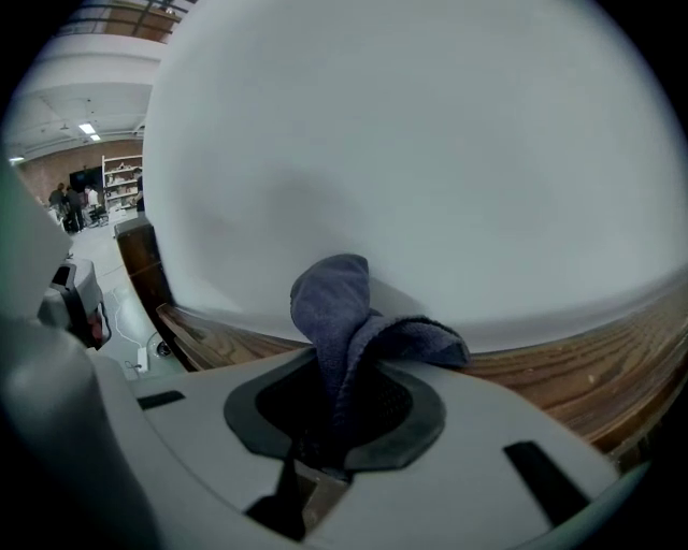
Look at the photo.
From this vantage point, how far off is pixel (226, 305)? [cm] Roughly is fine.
24 centimeters

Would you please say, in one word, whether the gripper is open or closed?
Closed

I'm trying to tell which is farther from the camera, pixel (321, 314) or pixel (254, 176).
Pixel (254, 176)

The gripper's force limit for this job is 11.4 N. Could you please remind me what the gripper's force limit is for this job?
The gripper's force limit is 11.4 N.

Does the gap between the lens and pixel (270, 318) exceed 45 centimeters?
Nope

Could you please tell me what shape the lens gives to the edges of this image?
Rounded, with dark corners.

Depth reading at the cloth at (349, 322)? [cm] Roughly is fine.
9 centimeters

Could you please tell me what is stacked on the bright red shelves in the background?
The shelves are white, not red.

